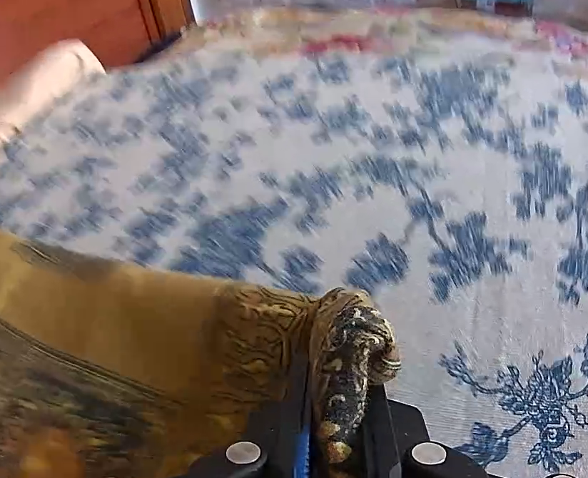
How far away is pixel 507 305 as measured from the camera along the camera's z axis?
15.9 cm

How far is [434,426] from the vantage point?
0.433 feet

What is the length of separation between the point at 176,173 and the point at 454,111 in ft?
0.584

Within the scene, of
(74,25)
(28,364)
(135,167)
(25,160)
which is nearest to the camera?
(28,364)

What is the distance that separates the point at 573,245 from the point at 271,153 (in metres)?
0.173

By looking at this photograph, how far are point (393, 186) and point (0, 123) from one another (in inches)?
17.36

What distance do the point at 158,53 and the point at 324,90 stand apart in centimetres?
125.4

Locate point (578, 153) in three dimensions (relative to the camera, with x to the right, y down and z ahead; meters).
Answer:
(0.160, -0.051, 0.216)

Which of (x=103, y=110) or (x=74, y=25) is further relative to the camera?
(x=74, y=25)

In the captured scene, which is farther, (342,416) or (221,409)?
(221,409)

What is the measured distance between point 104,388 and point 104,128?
0.270m

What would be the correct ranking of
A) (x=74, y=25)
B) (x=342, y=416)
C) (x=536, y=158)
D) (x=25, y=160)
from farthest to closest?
(x=74, y=25), (x=25, y=160), (x=536, y=158), (x=342, y=416)

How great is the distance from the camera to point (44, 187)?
312mm

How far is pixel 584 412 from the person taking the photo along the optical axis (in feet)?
0.395

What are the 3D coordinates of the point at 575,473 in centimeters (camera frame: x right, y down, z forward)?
(8.7, 7.3, 10.7)

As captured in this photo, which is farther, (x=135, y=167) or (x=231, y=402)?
(x=135, y=167)

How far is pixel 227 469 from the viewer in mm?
71

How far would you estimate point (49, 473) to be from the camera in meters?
0.137

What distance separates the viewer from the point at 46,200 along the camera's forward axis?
0.297 m

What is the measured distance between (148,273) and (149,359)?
3.8cm

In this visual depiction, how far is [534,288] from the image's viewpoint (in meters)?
0.161

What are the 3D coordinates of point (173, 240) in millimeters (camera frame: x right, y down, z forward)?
(-62, 0, 228)

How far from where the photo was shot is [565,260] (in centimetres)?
16.7
